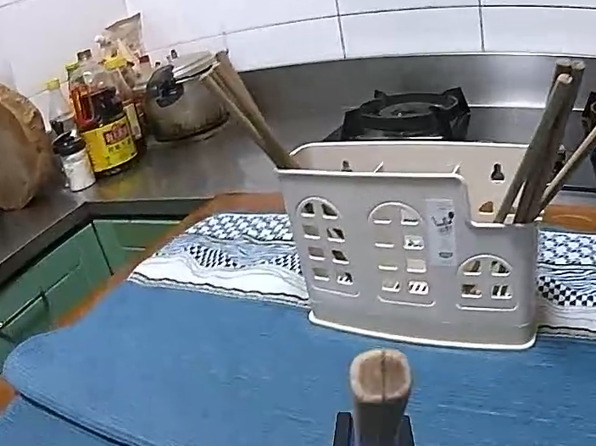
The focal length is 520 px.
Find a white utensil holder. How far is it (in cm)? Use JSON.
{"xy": [402, 253], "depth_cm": 37.0}
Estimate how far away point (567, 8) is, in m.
0.90
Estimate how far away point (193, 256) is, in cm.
58.9
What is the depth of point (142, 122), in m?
1.14
